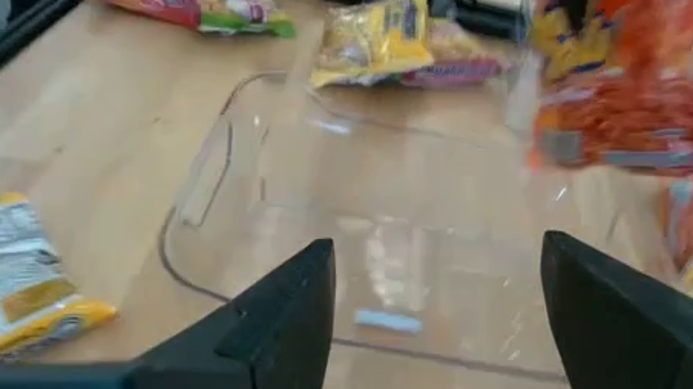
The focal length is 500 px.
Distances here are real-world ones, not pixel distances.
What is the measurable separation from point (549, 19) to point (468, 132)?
223mm

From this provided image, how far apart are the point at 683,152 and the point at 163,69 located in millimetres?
426

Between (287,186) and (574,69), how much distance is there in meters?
0.23

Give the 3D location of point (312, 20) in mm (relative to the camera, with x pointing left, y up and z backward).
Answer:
(40, 206, -589)

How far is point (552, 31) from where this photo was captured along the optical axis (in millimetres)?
264

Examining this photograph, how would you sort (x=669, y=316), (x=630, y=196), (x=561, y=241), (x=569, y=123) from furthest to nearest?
(x=630, y=196), (x=569, y=123), (x=561, y=241), (x=669, y=316)

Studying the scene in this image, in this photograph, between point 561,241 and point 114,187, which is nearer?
point 561,241

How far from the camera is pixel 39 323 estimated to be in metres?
0.26

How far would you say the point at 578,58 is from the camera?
9.68 inches

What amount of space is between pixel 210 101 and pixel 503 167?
0.27m

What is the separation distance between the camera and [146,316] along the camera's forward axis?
29.8 cm

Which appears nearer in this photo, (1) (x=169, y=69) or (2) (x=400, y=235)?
(2) (x=400, y=235)

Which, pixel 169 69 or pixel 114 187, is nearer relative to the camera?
pixel 114 187

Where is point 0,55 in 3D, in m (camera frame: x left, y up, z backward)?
(0.299, 0.121, -0.450)

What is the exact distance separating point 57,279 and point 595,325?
0.916 ft

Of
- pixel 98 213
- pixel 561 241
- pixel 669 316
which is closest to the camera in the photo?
pixel 669 316

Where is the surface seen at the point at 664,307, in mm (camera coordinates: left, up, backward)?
(-46, -16, -69)

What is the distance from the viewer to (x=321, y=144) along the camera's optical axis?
17.18 inches

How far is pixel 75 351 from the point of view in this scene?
27.9 cm

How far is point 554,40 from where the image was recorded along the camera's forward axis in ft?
0.86

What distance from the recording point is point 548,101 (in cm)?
26.2

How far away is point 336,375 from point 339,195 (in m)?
0.15

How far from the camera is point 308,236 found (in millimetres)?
363
